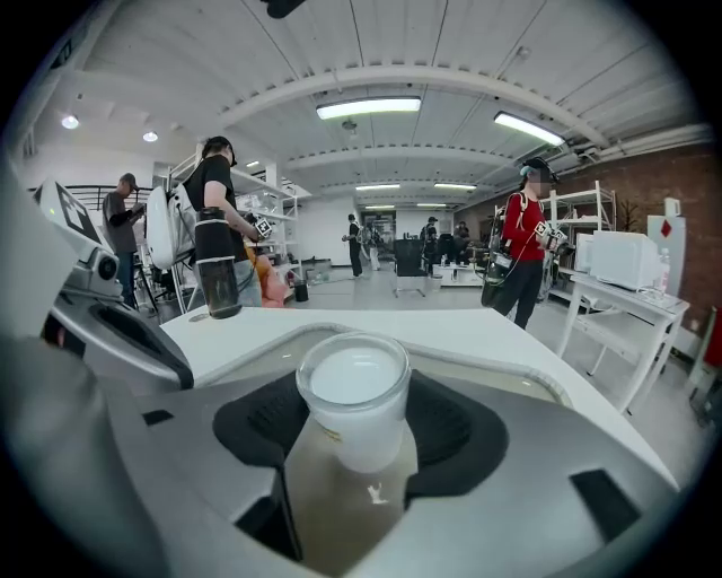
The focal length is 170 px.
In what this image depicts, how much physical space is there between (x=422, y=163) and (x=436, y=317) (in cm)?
465.8

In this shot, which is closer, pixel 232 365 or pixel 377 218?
pixel 232 365

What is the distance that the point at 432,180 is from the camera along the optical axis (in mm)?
4551

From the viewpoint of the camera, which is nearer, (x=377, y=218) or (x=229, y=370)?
(x=229, y=370)

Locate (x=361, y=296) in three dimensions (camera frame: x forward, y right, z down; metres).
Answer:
(3.072, 0.029, 0.166)

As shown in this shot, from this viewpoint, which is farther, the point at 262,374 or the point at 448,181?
the point at 448,181

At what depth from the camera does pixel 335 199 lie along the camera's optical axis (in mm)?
4960

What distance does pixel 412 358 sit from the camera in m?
0.210

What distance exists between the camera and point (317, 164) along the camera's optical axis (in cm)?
324.1

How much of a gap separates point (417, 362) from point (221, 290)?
423 millimetres

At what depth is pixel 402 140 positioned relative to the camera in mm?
2671

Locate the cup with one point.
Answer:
(352, 399)

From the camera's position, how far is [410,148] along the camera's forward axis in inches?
114.12

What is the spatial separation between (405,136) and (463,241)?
3030 millimetres

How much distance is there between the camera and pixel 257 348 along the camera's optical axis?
21.7cm

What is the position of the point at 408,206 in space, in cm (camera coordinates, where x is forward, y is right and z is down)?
(488.0, 150.9, -250.3)

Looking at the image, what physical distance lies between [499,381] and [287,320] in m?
0.371

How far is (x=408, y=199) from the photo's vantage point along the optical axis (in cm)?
482.9
